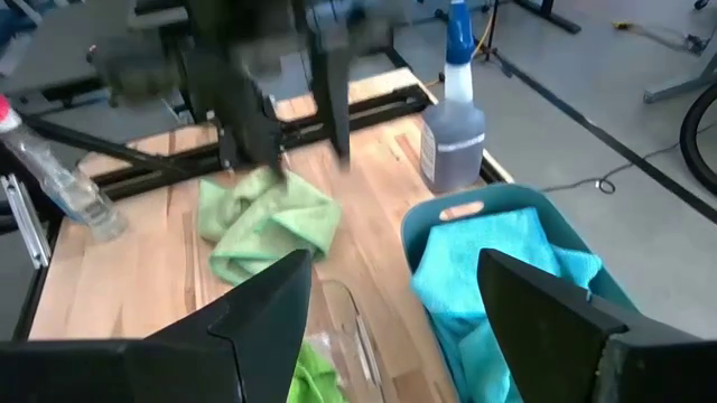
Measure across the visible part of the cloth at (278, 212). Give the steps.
Actual size ~ 21.8 cm
Edge pixels: (203, 237), (328, 197)
Size in pixels = sqrt((328 - 203)**2 + (237 - 197)**2) = 131 px
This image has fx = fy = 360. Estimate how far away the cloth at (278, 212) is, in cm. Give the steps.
Distance = focal length * actual size / size in pixels = 360 * 21.8 / 131 = 59.9 cm
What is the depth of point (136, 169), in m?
0.705
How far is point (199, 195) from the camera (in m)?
0.652
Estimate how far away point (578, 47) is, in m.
2.638
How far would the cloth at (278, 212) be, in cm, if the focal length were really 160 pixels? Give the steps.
Distance = focal length * actual size / size in pixels = 160 * 21.8 / 131 = 26.6 cm
